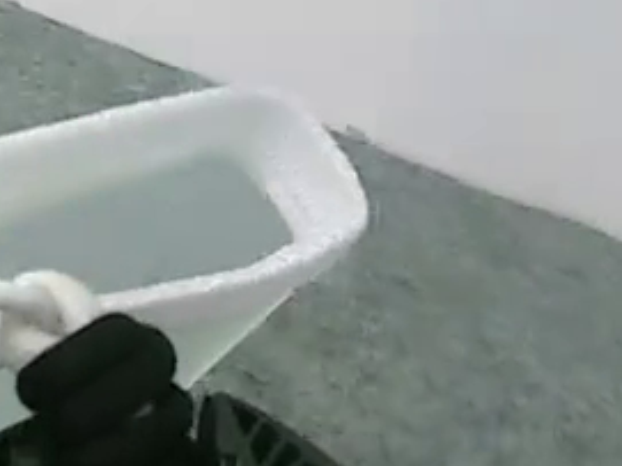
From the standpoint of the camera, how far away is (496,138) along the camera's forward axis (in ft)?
1.64

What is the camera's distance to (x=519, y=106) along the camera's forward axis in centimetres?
49.0

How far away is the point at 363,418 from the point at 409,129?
0.18m

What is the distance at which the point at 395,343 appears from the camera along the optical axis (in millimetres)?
402

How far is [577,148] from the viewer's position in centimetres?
49.4

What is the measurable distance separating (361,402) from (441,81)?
7.08 inches

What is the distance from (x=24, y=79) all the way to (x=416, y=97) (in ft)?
0.60

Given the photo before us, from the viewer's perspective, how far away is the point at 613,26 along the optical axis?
1.504ft

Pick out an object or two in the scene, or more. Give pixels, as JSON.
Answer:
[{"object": "pouch wall", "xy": [35, 205]}]

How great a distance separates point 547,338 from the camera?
0.43 metres

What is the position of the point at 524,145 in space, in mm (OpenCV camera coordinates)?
(100, -41, 499)

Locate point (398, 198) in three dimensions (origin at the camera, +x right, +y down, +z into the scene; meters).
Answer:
(0.039, -0.015, 0.467)

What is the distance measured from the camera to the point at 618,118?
1.583 feet

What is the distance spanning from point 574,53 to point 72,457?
393mm

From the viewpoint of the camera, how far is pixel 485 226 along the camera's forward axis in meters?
0.47
